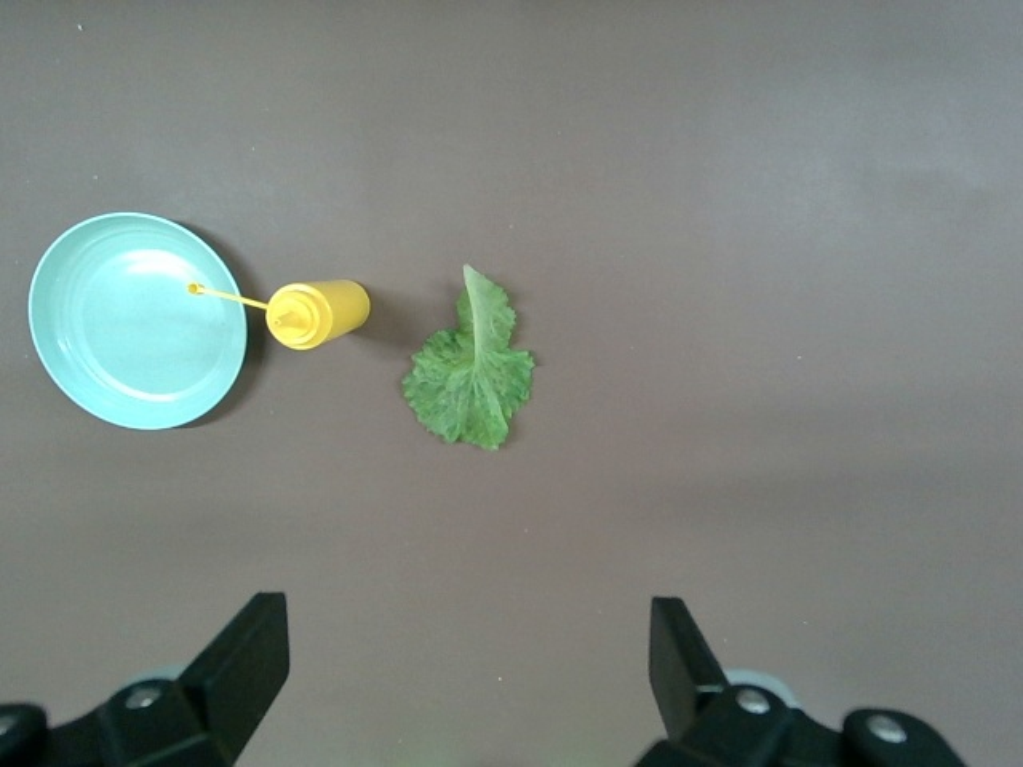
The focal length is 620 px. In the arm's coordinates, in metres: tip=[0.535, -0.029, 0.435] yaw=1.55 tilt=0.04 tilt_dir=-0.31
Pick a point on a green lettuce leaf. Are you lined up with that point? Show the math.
Green lettuce leaf: at (473, 373)
Going straight down, the gripper lands at: (504, 380)
Gap right in the image ≈ -0.028 m
Gap up in the image ≈ 0.008 m
Image right, in the arm's axes = (cos(yaw), sin(yaw)) = (cos(1.55), sin(1.55)) = (0.021, 1.000)
Image up, in the arm's axes = (-sin(yaw), cos(yaw)) = (-1.000, 0.021)
Move = gap right * image right + gap up * image up = -0.028 * (0.021, 1.000) + 0.008 * (-1.000, 0.021) = (-0.009, -0.028) m
New position = tip + move = (0.535, -0.029) + (-0.009, -0.028) = (0.526, -0.057) m
Length of the move = sqrt((-0.009)^2 + (-0.028)^2) = 0.029 m
Lined up (within 0.02 m)? 0.029 >= 0.02, so no
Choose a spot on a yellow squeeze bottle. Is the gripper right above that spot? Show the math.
Yellow squeeze bottle: at (318, 312)
Going straight down, the gripper lands at: (504, 380)
Gap right in the image ≈ -0.129 m
Gap up in the image ≈ 0.071 m
Image right, in the arm's axes = (cos(yaw), sin(yaw)) = (cos(1.55), sin(1.55)) = (0.021, 1.000)
Image up, in the arm's axes = (-sin(yaw), cos(yaw)) = (-1.000, 0.021)
Move = gap right * image right + gap up * image up = -0.129 * (0.021, 1.000) + 0.071 * (-1.000, 0.021) = (-0.074, -0.128) m
New position = tip + move = (0.535, -0.029) + (-0.074, -0.128) = (0.461, -0.157) m
Length of the move = sqrt((-0.074)^2 + (-0.128)^2) = 0.148 m
Lined up (within 0.02 m)? 0.148 >= 0.02, so no
